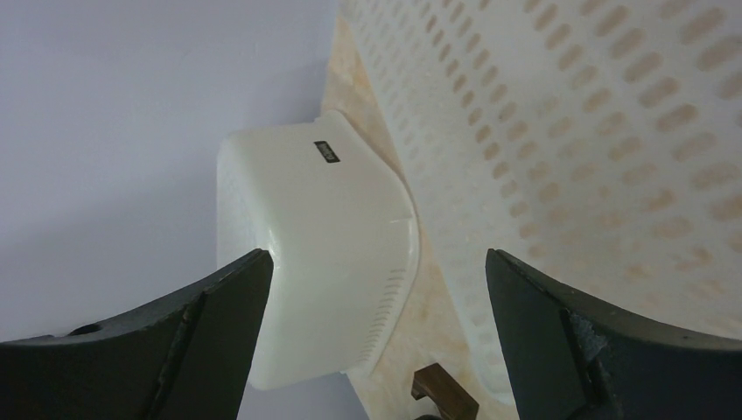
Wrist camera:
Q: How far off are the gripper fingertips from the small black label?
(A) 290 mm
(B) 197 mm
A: A
